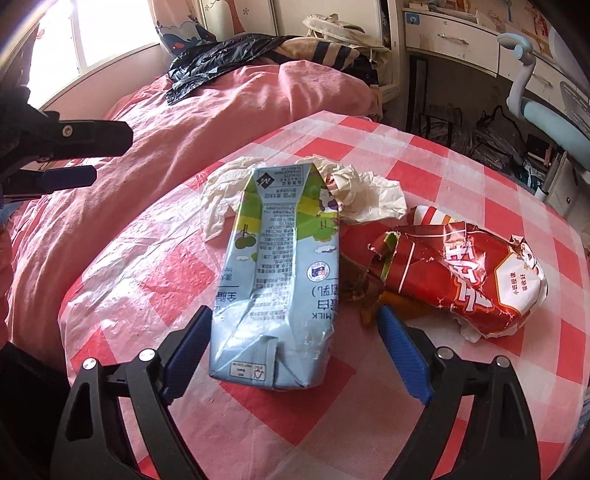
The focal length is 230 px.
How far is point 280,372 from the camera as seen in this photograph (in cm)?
7.2

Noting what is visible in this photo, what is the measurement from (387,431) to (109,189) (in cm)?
35.9

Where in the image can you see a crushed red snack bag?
(460,273)

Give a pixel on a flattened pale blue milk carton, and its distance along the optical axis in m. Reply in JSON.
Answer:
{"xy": [280, 277], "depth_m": 0.107}

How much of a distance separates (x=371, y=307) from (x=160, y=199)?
0.816 ft

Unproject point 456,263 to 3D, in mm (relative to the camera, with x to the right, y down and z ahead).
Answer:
(106, 10, 122)

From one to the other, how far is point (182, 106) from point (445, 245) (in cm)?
50.8

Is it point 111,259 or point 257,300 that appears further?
point 111,259

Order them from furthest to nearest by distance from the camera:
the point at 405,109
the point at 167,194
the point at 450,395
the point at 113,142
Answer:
the point at 405,109 → the point at 167,194 → the point at 113,142 → the point at 450,395

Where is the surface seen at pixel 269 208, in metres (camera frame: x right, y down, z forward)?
(-0.015, -0.023, 0.131)

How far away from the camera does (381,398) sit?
0.095 meters

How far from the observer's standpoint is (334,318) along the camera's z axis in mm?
87

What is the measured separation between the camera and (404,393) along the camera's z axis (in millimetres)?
94

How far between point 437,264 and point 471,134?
1265 millimetres

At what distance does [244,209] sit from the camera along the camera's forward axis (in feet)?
0.422

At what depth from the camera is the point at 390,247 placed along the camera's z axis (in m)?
0.121

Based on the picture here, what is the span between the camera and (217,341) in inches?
3.49

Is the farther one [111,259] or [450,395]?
[111,259]

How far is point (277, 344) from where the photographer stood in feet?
0.261
